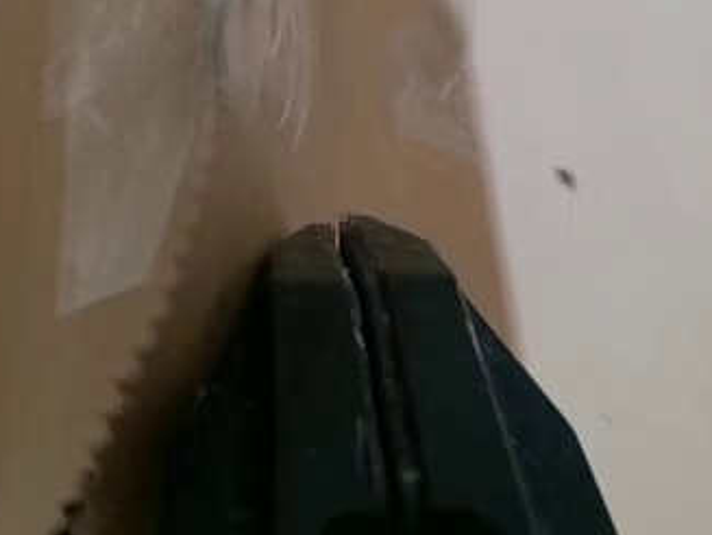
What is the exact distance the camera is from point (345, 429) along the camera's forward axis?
0.063 meters

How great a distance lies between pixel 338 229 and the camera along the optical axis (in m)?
0.083

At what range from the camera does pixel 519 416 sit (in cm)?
6.9

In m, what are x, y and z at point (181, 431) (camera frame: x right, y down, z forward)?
(-0.014, 0.013, 0.067)

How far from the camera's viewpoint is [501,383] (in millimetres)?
71

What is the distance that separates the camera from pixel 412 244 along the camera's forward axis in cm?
8.1

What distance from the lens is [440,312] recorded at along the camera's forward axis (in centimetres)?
7.3

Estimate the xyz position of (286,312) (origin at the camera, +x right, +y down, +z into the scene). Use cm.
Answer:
(-0.6, 0.4, 7.0)

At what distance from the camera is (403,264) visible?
0.077m

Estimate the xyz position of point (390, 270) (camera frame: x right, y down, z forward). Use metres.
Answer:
(0.003, 0.000, 0.075)

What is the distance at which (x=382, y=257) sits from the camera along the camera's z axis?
77 millimetres

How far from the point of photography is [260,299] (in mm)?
74
